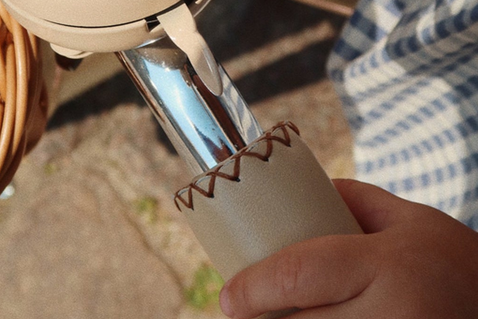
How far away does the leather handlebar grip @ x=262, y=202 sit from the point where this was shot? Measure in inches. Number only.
10.1

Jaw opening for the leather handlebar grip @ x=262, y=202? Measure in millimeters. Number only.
35

